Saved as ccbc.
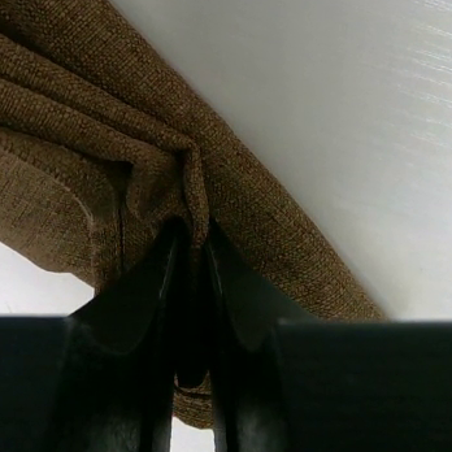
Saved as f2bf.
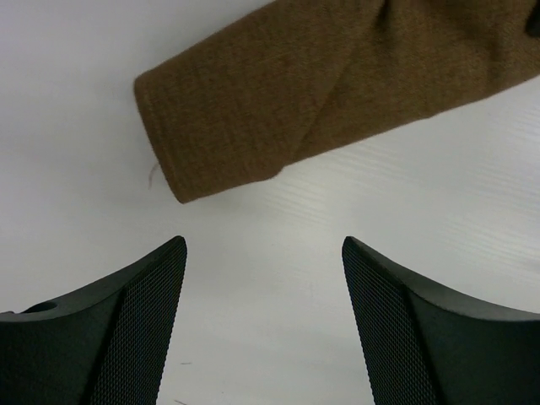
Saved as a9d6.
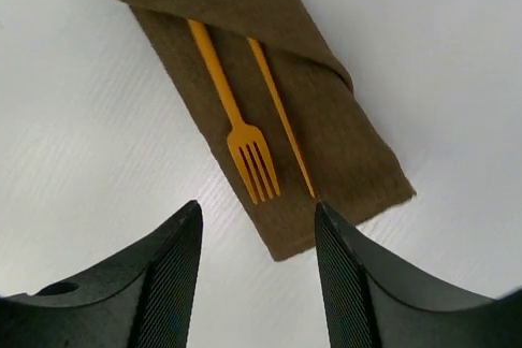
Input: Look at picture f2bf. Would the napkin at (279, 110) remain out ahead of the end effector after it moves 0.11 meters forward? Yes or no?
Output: No.
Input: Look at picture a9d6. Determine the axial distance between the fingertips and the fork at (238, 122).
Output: 0.093 meters.
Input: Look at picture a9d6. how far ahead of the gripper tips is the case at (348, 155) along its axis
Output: 0.075 meters.
